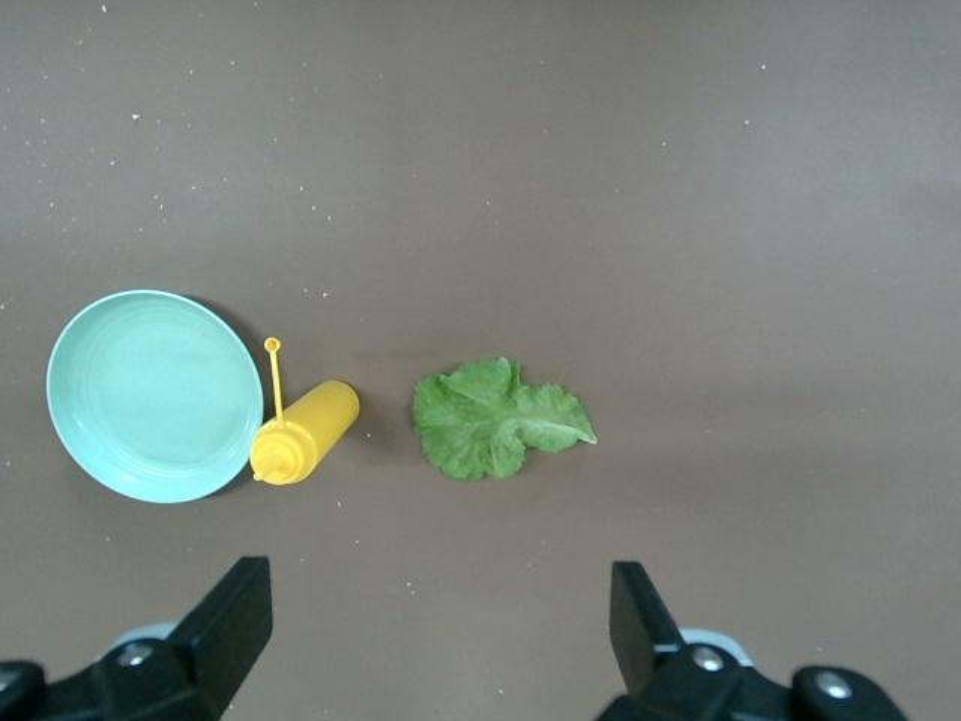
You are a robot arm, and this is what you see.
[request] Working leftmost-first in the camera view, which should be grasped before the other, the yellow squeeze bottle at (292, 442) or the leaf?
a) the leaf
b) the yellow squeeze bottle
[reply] b) the yellow squeeze bottle
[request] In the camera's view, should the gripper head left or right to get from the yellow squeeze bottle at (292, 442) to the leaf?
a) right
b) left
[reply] a) right
